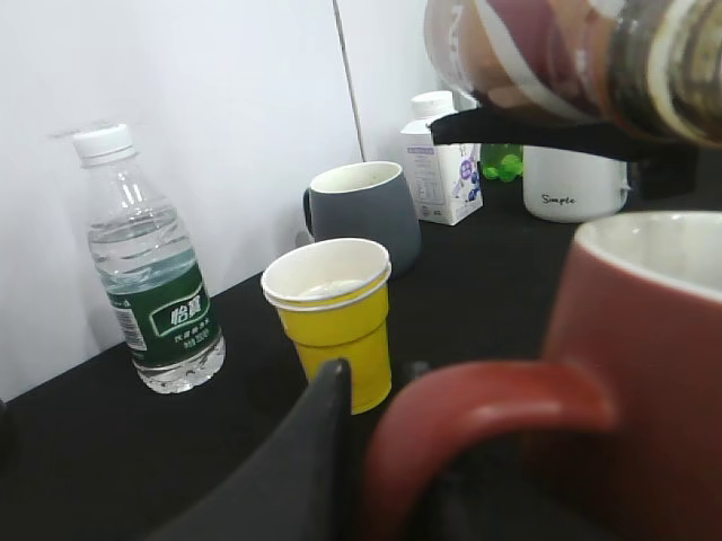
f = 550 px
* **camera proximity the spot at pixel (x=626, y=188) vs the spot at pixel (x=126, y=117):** the spot at pixel (x=126, y=117)
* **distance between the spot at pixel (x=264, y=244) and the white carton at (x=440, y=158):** 0.186 m
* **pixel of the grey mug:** (x=361, y=207)
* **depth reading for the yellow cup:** 0.287 m
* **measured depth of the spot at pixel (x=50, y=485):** 0.309 m
